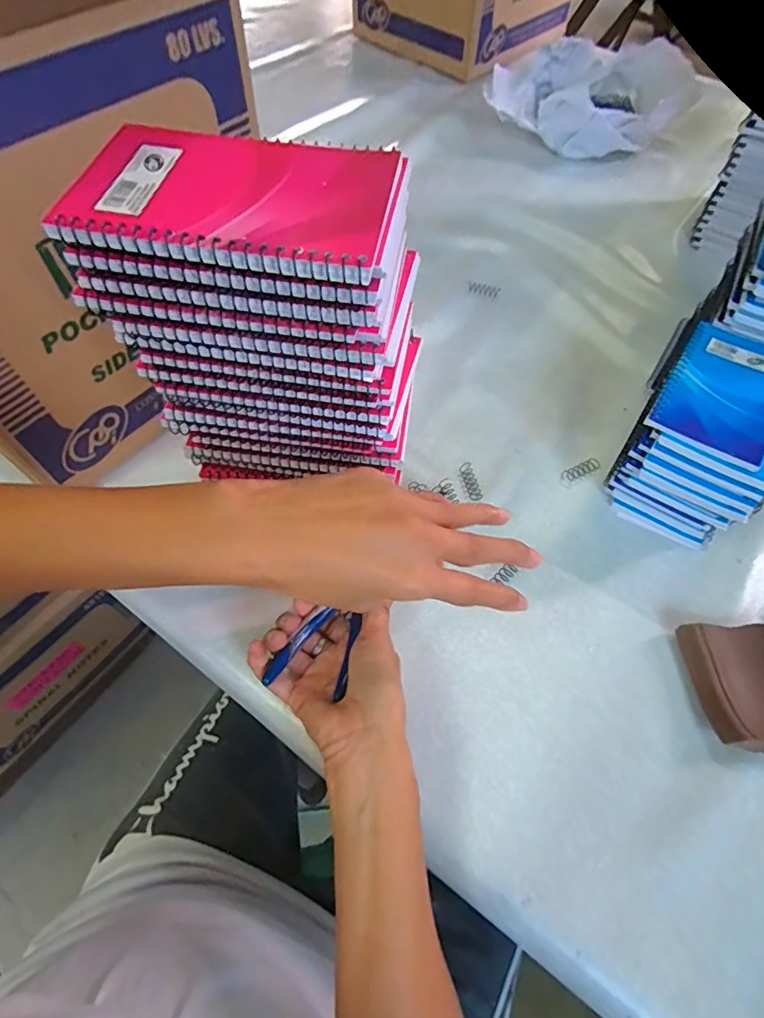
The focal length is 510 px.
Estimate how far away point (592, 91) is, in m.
0.728
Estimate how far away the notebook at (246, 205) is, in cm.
21.0
